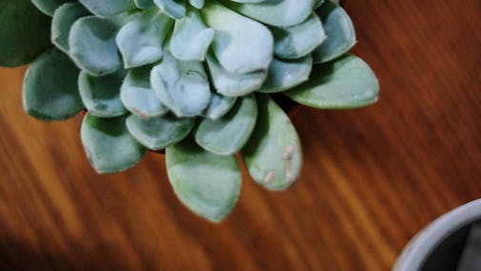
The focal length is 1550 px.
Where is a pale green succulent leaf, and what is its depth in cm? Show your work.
Location: (273, 148)
Edges: (270, 99), (276, 191)
Size in the image = sqrt((276 - 270)^2 + (191 - 99)^2) = 92 px
Real size ≈ 2.7 cm
Depth = focal length * real size / size in the image = 1550 * 2.7 / 92 = 45.5 cm
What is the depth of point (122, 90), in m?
0.451
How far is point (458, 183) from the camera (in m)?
0.541
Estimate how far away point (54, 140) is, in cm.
54.1
